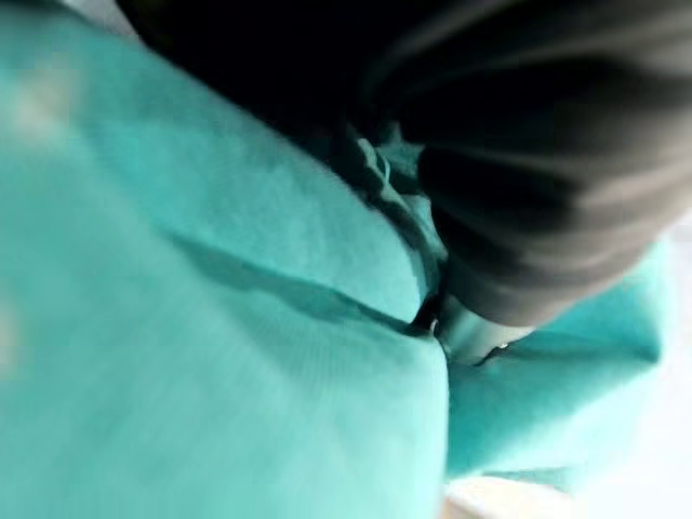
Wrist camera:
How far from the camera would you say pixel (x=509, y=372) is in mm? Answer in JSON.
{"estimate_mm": 92}
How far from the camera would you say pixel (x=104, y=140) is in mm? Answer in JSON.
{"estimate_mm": 60}
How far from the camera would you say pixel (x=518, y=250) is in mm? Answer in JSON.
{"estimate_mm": 66}
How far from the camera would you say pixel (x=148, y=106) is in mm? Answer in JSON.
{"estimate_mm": 65}
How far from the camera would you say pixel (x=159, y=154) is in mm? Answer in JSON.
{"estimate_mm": 66}
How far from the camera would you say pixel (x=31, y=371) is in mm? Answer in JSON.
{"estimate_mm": 29}
